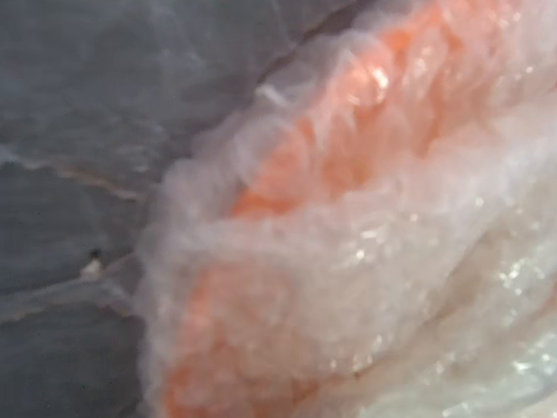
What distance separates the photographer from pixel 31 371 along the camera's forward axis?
0.06m

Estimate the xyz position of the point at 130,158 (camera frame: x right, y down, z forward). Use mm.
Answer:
(-22, -7, 61)

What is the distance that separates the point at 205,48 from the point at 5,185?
1.26 inches

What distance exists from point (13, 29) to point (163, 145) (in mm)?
22

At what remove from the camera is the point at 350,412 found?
0.276 ft

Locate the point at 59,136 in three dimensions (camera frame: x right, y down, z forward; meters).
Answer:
(-0.029, -0.009, 0.057)

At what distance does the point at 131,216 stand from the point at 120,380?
2.8cm

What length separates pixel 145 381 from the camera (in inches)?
2.90

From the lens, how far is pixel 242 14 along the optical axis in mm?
62

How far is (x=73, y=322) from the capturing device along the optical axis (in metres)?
0.07

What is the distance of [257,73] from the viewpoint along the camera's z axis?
2.57 inches

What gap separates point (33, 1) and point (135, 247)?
33mm

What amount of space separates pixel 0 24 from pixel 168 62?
19mm

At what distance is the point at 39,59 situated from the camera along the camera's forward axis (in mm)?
53

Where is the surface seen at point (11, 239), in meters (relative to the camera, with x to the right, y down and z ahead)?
(-0.036, 0.004, 0.058)

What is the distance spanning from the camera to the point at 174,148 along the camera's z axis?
64mm

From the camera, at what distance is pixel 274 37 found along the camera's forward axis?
0.07 m
